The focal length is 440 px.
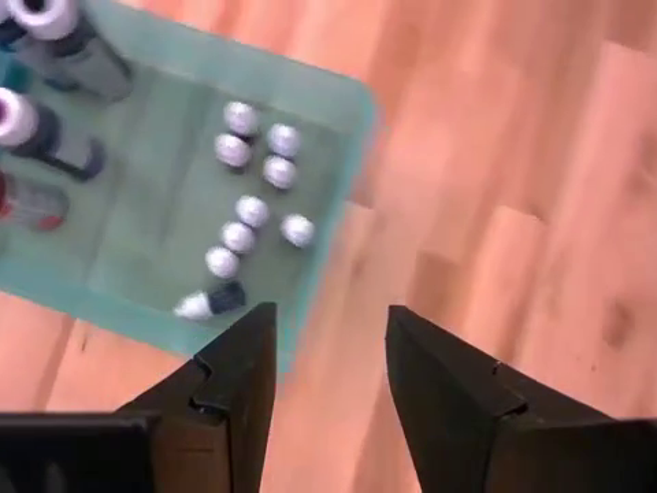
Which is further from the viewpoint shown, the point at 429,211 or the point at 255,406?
the point at 429,211

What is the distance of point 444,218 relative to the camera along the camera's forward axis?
13.09 inches

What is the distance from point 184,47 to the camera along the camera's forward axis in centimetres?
32.5

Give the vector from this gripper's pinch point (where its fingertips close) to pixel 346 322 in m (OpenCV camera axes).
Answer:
(0.010, 0.035, 0.212)

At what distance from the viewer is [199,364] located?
0.071 meters

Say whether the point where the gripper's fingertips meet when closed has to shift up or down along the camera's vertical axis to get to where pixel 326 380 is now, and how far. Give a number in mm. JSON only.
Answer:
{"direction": "down", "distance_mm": 76}

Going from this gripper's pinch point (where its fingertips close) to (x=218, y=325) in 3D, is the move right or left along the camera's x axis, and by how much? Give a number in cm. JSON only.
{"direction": "left", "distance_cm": 8.3}

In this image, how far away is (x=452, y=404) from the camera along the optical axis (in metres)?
0.071

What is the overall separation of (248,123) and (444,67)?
0.524ft

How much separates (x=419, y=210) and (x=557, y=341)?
13.8cm

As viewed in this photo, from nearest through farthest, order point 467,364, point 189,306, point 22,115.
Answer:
point 467,364, point 22,115, point 189,306

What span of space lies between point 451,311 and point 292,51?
0.743 feet

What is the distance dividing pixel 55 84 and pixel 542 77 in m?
0.362

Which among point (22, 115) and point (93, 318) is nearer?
point (22, 115)

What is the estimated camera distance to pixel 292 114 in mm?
328

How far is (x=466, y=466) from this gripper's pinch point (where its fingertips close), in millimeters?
47

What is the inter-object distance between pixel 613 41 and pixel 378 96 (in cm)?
18.8

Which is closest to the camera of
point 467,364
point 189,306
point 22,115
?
point 467,364

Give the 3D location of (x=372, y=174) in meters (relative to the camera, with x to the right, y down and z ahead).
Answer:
(0.032, -0.053, 0.331)

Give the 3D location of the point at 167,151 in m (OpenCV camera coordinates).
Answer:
(-0.119, -0.070, 0.321)

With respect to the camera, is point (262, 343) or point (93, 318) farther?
point (93, 318)

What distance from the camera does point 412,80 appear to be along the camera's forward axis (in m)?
0.339

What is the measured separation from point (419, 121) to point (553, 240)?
132 mm

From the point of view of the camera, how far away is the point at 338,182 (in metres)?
0.328

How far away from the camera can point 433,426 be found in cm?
7.8

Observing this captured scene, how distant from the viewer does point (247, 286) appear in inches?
12.54

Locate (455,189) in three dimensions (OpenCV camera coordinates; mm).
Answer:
(93, -42, 335)
